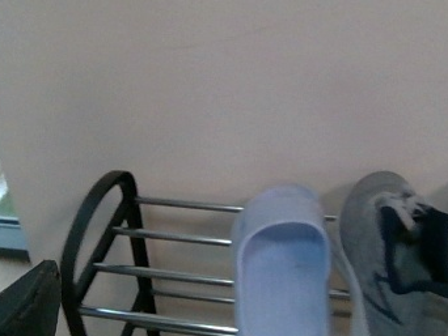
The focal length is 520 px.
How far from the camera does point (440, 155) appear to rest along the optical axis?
586 millimetres

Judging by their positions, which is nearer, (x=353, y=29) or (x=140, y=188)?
(x=353, y=29)

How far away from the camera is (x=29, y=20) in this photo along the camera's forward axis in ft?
1.912

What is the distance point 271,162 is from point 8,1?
347mm

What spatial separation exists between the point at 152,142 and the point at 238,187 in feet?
0.393

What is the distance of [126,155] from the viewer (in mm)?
652

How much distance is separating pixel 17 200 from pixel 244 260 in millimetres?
377

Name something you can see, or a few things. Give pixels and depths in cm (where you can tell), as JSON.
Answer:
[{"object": "shoe rack", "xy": [182, 319]}, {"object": "blue slipper", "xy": [283, 283], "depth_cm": 49.0}]

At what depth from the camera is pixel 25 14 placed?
58.0cm

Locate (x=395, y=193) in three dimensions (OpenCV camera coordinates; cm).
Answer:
(17.1, 2.5, 51.9)

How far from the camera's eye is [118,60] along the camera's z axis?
591mm

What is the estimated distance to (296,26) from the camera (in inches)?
21.26

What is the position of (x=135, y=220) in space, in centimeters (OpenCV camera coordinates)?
(-11.3, 6.7, 67.0)

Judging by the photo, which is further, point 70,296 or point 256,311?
point 70,296

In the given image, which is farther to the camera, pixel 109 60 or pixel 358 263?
pixel 109 60

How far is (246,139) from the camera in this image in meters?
0.613

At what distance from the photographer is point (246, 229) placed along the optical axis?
0.540 metres

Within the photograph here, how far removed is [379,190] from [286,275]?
13.3cm
